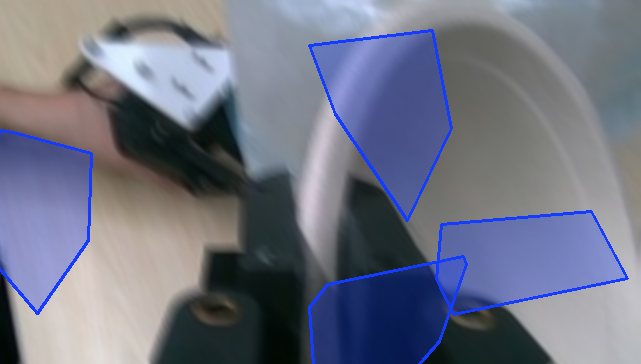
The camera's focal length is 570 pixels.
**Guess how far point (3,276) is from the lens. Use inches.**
The z-distance from the camera to point (3,276) is 18.3 inches.

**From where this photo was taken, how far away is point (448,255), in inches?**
Along the camera's viewing axis, point (448,255) is 7.0 inches out.

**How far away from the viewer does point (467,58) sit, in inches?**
Along the camera's viewing axis, point (467,58) is 5.5 inches out.

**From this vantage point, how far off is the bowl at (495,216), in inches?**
Seen from the camera, the bowl at (495,216) lies at a depth of 6.8 inches.

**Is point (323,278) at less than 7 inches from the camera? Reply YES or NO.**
YES.

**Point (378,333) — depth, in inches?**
The distance from the camera to point (378,333) comes out to 2.9 inches.

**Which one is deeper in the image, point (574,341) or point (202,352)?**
Of point (202,352) and point (574,341), the more remote from the camera is point (574,341).

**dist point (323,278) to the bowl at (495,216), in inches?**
Taking depth into account, point (323,278) and the bowl at (495,216) are 4.0 inches apart.

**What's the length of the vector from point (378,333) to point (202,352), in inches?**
Between point (378,333) and point (202,352), the distance is 0.9 inches.

